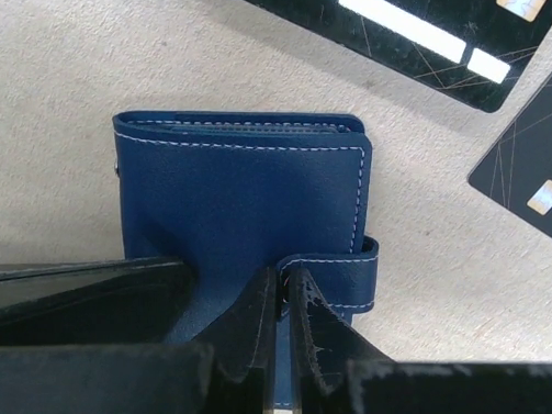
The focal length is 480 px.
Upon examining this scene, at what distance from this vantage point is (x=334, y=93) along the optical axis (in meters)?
0.14

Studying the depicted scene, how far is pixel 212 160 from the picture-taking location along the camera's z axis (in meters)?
0.14

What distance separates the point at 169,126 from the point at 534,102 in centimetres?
11.2

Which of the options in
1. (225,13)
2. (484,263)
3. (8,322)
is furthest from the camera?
(484,263)

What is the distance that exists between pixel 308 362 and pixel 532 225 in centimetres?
12.3

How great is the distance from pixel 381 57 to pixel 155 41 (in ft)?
0.21

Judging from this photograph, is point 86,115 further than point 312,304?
Yes

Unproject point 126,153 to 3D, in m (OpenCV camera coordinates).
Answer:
(-0.044, -0.016, 0.140)

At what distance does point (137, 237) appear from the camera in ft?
0.50

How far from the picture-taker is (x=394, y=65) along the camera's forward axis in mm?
117

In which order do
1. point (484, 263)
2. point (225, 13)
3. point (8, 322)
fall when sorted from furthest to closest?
point (484, 263)
point (225, 13)
point (8, 322)

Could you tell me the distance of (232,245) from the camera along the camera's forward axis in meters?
0.15

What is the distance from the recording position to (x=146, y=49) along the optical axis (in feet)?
0.46

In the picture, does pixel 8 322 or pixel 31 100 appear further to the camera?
pixel 31 100

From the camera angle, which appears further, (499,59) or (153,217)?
(153,217)

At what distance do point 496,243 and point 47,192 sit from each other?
0.506ft

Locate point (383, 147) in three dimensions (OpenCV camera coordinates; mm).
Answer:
(34, -19, 151)

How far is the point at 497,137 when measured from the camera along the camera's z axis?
15.0 cm

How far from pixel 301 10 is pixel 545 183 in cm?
10.3

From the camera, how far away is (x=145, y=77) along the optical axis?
0.14m

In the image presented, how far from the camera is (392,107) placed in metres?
0.14

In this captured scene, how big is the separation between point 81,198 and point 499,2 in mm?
135

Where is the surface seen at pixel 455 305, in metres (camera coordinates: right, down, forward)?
(0.068, 0.037, 0.178)
